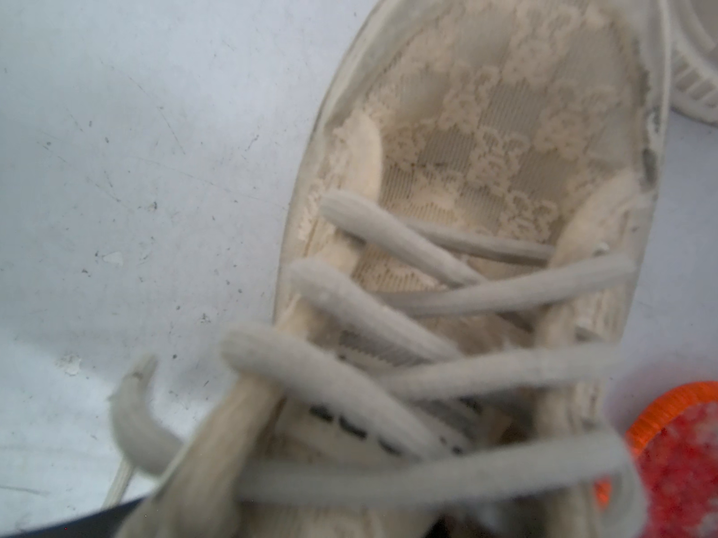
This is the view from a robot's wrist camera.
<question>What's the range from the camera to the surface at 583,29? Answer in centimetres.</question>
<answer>About 6.7 cm from the camera.</answer>
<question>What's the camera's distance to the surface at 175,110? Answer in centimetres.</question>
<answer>The surface at 175,110 sits about 12.9 cm away.</answer>
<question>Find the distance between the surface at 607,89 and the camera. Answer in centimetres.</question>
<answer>Estimated at 6.8 cm.</answer>
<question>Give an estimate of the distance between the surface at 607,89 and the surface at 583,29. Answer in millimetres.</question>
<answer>Approximately 14 mm.</answer>
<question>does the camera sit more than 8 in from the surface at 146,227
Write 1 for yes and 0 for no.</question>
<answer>0</answer>
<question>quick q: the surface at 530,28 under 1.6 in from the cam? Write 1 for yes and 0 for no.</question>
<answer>0</answer>
